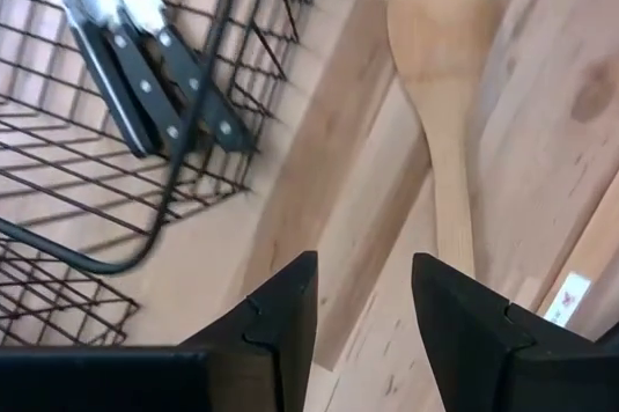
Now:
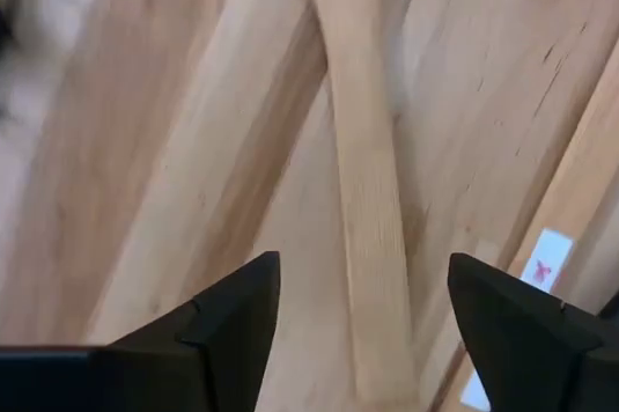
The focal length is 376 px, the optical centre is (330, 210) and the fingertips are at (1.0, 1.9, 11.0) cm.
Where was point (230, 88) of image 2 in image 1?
[373, 177]
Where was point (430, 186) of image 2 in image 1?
[495, 240]
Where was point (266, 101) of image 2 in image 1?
[394, 185]
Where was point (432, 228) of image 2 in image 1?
[495, 266]
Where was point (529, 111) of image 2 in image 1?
[565, 194]
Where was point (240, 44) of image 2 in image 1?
[379, 152]
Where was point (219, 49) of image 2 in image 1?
[367, 154]
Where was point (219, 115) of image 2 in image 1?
[365, 193]
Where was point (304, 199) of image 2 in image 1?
[414, 245]
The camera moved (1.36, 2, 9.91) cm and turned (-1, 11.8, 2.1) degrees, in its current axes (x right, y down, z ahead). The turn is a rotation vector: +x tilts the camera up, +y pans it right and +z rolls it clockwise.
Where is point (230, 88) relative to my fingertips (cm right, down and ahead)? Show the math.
Match in image 1: (373, 177)
Lens distortion: small
With the camera's turn undone = (373, 177) rotated by (1, -11.8, -2.1) degrees = (294, 170)
Shift in y = 170 - 88 = 82 px
Pixels from centre = 170 - 210 = -40 px
Depth = (focal length * move down - pixels from centre * move ahead) / shift = (376 * 2 - (-40) * 9.91) / 82 = (752 - (-396.4)) / 82 = 1148.4 / 82 = 14.0 cm
Right of the camera = (x - centre x) * depth / focal length = (230 - 330) * 14.0 / 376 = -3.7 cm
Down from the camera = (y - centre y) * depth / focal length = (88 - 210) * 14.0 / 376 = -4.5 cm
From the fingertips = (right, down, depth) - fingertips = (-3.7, -4.5, 14.0) - (1.0, 1.9, 11.0) = (-4.7, -6.4, 3.0) cm
Would closing now pinch that exact spot? no
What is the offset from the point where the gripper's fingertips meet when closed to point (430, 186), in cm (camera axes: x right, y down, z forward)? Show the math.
Match in image 1: (495, 240)
Lens distortion: small
With the camera's turn undone = (495, 240) rotated by (1, -11.8, -2.1) degrees = (410, 227)
Shift in y = 227 - 186 = 41 px
Pixels from centre = 227 - 210 = 17 px
Depth = (focal length * move down - pixels from centre * move ahead) / shift = (376 * 2 - 17 * 9.91) / 41 = (752 - 168.47) / 41 = 583.53 / 41 = 14.2 cm
Right of the camera = (x - centre x) * depth / focal length = (430 - 330) * 14.2 / 376 = 3.8 cm
Down from the camera = (y - centre y) * depth / focal length = (186 - 210) * 14.2 / 376 = -0.9 cm
From the fingertips = (right, down, depth) - fingertips = (3.8, -0.9, 14.2) - (1.0, 1.9, 11.0) = (2.8, -2.8, 3.2) cm
Would closing now pinch that exact spot? no
